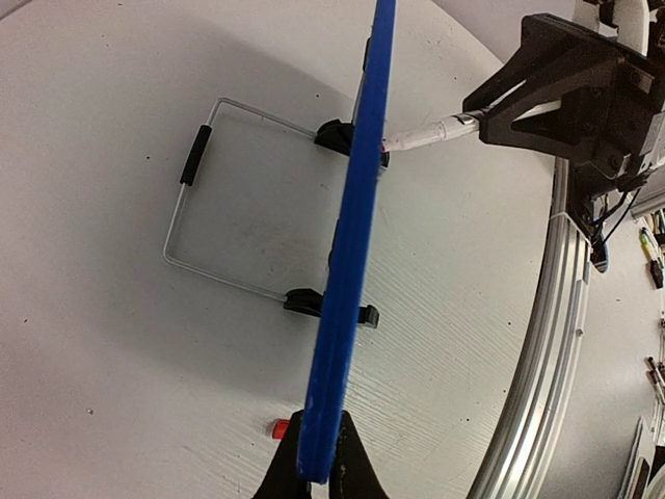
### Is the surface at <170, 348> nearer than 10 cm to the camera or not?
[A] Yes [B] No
B

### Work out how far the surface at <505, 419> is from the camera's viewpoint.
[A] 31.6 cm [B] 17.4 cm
A

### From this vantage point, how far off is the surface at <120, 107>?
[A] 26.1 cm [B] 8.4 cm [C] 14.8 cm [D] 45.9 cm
A

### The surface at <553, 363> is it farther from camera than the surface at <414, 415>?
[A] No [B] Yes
B

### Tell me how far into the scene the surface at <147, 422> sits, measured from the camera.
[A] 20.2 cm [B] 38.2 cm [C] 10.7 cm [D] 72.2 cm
A

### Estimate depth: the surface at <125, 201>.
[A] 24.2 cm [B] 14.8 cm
A

